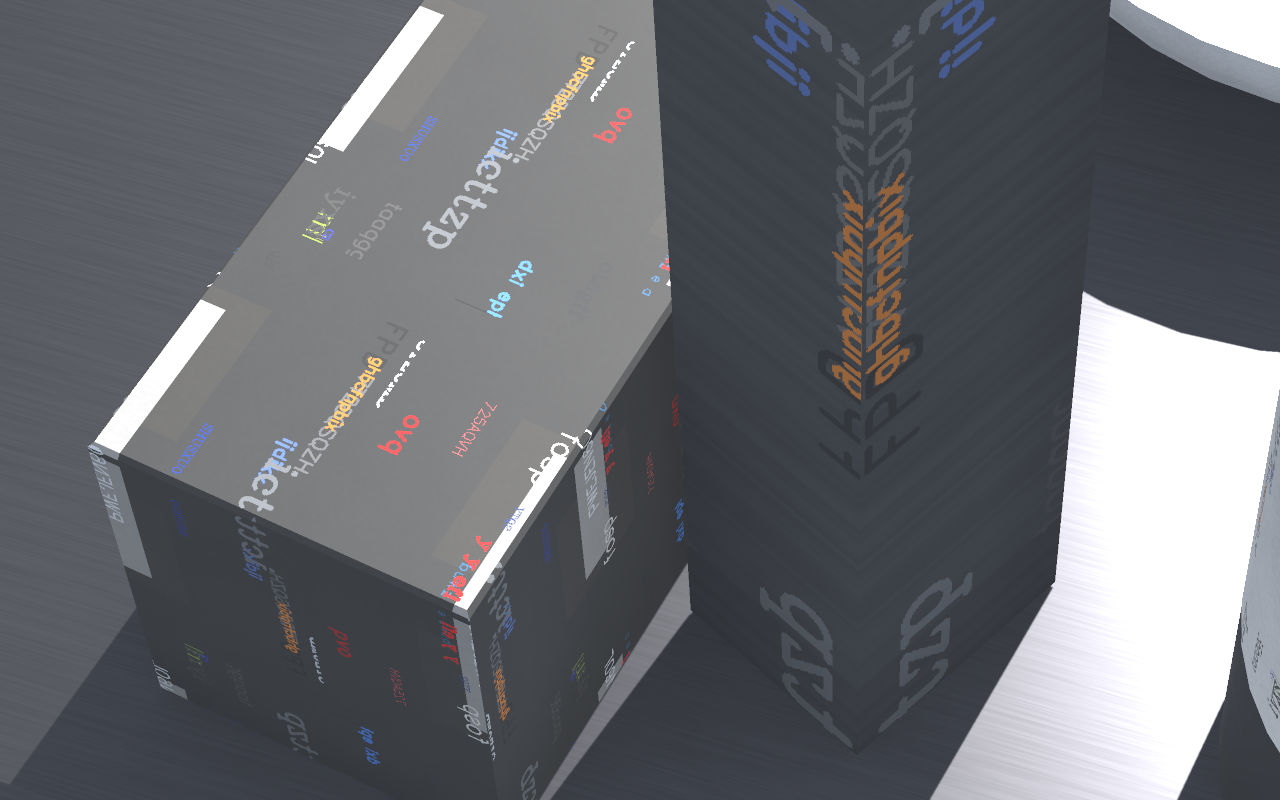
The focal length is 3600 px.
Operator: Which of these two is further from the camera: the point at column 291, row 426, the point at column 50, row 455?
Robot: point at column 50, row 455
Operator: The point at column 863, row 225 or the point at column 94, row 700: which one is nearer the camera?
Robot: point at column 863, row 225
Operator: Work out how far the point at column 519, row 562 is from the camera's viewpoint. Report lengths in centimetres. A rough figure will do. Number only.
Robot: 52
Operator: If I'm looking through this camera, how far away is the point at column 616, row 43 (centimetres)? A rough figure will do. Number only.
Robot: 57
